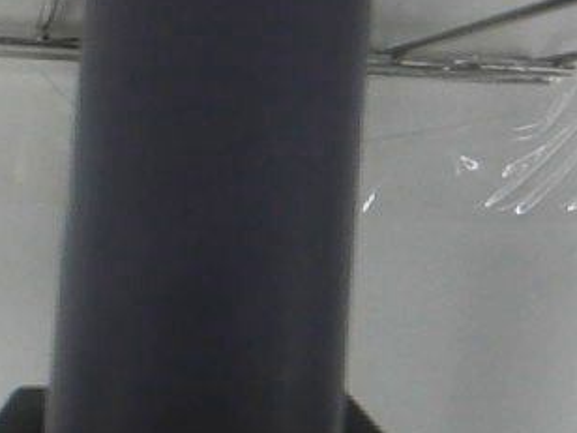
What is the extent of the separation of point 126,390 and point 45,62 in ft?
0.355

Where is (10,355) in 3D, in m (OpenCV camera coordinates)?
(-0.056, 0.028, 0.186)

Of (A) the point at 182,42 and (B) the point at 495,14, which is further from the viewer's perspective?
(B) the point at 495,14

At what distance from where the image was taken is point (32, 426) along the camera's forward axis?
100 mm

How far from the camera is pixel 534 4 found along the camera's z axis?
0.206 m

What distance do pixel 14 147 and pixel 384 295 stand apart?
0.276 ft

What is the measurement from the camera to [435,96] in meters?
0.202

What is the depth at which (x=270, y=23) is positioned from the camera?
0.302ft

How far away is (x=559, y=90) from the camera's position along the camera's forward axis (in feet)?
0.689

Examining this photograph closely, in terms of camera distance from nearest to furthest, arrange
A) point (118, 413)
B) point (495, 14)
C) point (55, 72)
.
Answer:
point (118, 413) → point (55, 72) → point (495, 14)

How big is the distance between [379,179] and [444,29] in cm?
3.4

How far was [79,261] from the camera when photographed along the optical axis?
0.308 feet

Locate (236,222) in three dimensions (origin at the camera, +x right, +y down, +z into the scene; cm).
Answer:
(-0.5, 0.1, 9.0)

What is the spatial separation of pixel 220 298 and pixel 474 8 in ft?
0.431

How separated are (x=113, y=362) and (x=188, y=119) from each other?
0.025m

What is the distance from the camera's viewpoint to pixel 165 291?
90mm

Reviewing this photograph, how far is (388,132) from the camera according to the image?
0.658 feet

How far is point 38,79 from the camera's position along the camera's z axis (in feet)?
0.594

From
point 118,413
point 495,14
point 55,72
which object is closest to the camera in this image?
point 118,413

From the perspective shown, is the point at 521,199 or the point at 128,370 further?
the point at 521,199

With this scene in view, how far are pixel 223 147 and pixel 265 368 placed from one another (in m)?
0.022

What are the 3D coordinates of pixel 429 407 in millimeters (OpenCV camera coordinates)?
(30, 42, 211)
